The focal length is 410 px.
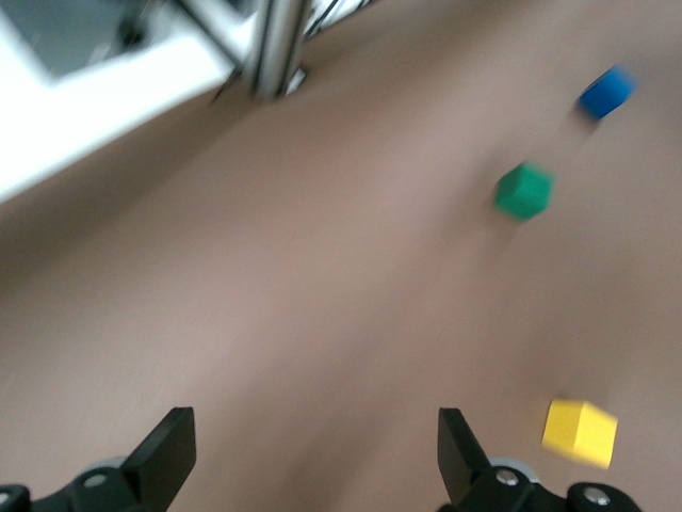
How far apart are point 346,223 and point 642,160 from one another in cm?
56.2

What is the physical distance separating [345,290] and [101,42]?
363mm

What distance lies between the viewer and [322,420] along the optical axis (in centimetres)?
40.9

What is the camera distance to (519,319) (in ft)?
1.712

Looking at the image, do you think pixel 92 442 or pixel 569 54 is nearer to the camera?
pixel 92 442

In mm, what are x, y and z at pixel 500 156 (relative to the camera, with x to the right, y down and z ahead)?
(225, -150, 594)

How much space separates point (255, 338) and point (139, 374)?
0.108 meters

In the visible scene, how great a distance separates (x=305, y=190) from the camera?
47.7cm

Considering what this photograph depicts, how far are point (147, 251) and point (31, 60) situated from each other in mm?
218

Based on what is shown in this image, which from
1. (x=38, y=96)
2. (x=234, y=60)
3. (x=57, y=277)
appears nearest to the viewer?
(x=57, y=277)

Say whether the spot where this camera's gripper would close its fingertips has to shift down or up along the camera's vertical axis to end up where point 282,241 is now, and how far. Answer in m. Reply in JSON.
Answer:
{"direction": "up", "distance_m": 0.083}

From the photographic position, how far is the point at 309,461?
394 millimetres

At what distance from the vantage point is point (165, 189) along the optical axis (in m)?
0.425

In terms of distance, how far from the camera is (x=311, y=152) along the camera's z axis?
49.4cm

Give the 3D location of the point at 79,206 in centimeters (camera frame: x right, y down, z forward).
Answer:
(-25.5, -5.2, 39.4)

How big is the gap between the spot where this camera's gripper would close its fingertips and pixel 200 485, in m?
0.265

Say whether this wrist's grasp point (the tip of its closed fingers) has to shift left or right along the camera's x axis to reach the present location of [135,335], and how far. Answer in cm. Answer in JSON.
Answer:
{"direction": "left", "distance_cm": 18.2}

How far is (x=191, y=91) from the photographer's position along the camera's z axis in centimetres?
46.1

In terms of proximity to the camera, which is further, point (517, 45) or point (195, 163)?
point (517, 45)

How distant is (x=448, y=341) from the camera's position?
18.89 inches

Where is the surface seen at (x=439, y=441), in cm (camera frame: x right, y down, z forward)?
(3.4, 6.5, 14.8)

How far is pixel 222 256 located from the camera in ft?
1.394

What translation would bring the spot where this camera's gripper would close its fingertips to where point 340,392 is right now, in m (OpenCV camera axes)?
(0.006, 0.072, 0.258)

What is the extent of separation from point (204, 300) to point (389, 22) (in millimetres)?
477

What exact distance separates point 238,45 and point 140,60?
4.44 inches

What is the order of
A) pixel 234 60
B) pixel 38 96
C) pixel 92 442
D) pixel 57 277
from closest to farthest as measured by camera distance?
pixel 92 442 → pixel 57 277 → pixel 38 96 → pixel 234 60

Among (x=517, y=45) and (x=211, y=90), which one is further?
(x=517, y=45)
